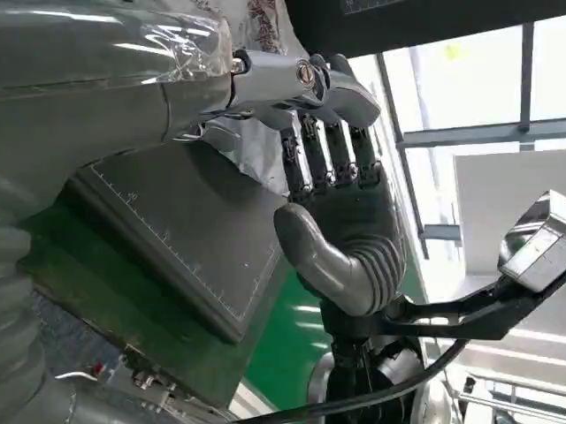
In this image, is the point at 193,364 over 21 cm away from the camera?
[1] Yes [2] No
1
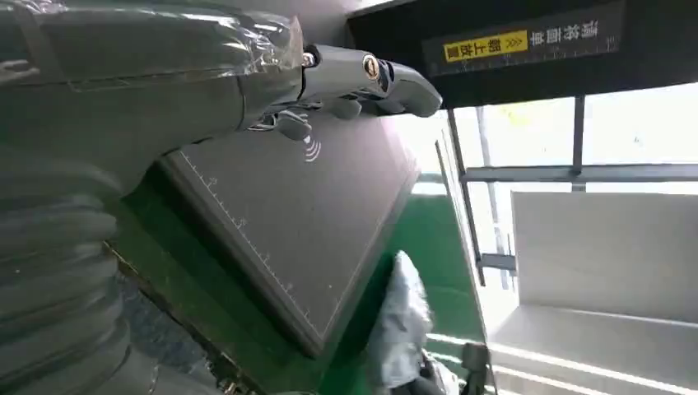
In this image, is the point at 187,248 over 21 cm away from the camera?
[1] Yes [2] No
1
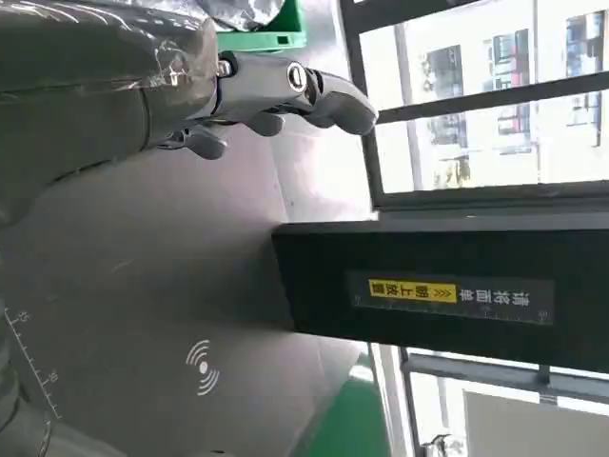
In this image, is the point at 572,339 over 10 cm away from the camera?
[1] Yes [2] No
1
